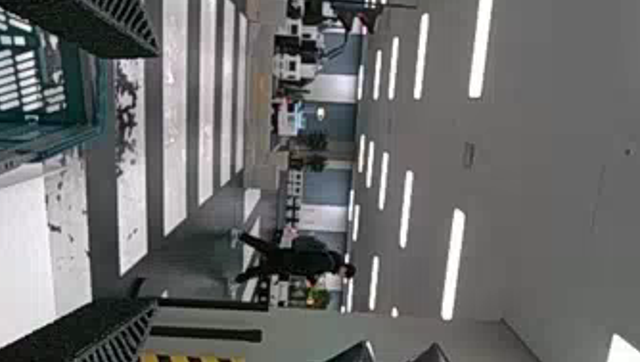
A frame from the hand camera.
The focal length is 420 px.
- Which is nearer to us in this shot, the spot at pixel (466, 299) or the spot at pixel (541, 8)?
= spot at pixel (541, 8)
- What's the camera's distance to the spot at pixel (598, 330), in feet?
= 7.2
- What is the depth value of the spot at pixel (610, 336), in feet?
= 6.9
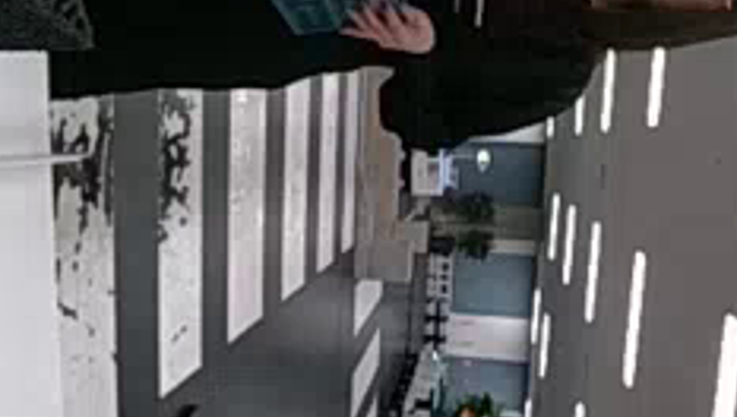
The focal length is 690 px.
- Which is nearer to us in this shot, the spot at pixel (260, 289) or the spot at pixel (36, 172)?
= spot at pixel (36, 172)
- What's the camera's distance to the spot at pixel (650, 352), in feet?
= 18.9
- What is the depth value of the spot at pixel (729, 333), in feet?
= 13.2
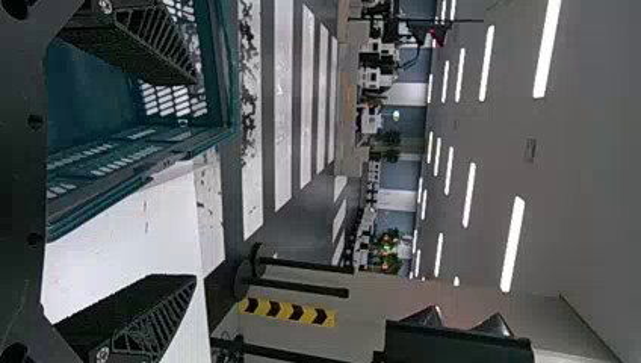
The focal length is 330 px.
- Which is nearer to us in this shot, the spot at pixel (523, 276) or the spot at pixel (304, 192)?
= spot at pixel (523, 276)
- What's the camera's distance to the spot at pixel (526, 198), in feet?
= 12.2
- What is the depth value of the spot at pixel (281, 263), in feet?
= 9.8
